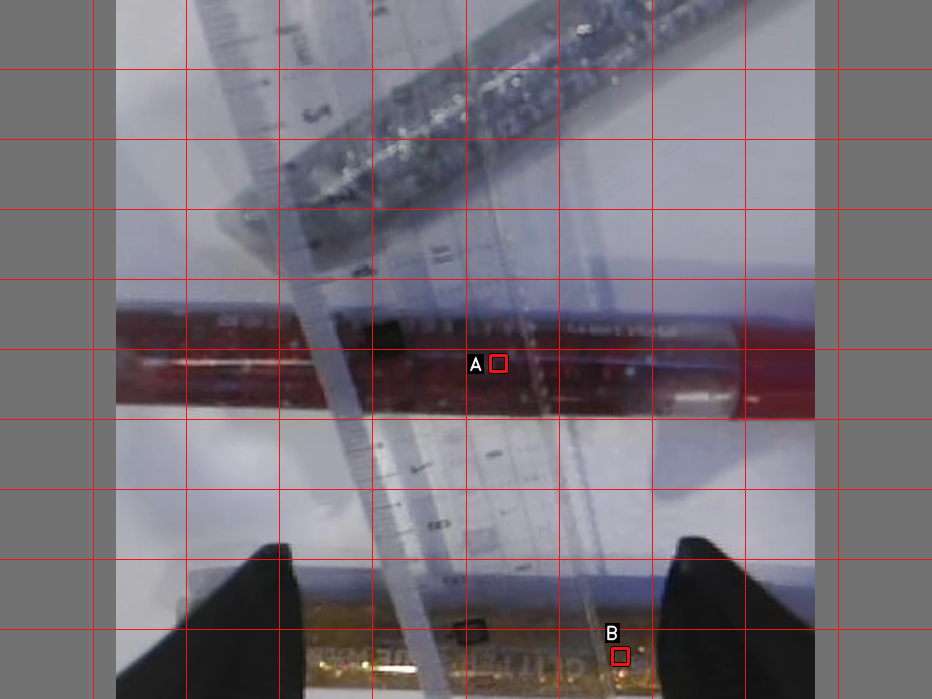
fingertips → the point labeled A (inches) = 1.1
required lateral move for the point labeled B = right
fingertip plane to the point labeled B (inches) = 0.5
